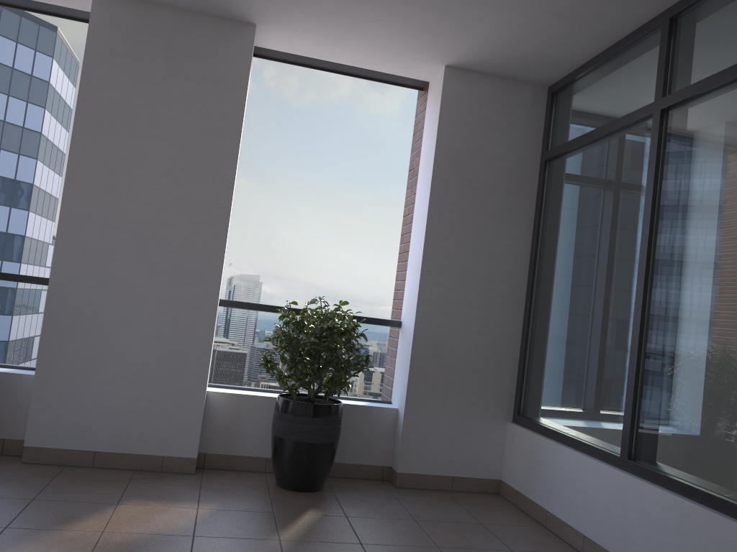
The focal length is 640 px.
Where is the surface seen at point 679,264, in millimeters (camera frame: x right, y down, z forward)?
(1477, -53, 3029)

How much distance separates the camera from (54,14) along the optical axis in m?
4.36

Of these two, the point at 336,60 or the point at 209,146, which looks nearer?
the point at 209,146

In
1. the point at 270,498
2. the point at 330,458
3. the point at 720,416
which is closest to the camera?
the point at 720,416

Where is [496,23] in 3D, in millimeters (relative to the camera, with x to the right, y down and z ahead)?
(747, -1480, 3734)

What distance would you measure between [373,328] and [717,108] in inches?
101

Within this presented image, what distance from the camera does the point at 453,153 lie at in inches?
174

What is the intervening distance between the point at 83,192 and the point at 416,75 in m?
2.43

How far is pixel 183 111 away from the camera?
4038 millimetres

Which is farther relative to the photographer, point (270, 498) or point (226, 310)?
point (226, 310)

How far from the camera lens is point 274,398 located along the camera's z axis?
4.24m

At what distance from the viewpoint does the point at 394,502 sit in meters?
3.91

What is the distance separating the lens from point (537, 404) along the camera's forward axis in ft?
13.7

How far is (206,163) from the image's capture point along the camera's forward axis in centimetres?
406

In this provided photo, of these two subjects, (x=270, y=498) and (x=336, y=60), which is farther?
(x=336, y=60)

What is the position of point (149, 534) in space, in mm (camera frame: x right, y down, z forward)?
(-1002, 1182, 2917)

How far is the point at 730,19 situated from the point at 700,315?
136 centimetres

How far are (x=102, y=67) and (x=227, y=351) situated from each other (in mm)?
1974

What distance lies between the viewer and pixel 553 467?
12.4 feet

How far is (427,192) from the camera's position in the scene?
4.44 metres

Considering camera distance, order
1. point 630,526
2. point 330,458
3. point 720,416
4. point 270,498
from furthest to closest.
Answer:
point 330,458 > point 270,498 > point 630,526 > point 720,416

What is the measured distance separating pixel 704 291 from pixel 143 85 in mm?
3369

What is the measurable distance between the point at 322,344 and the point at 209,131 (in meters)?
1.55
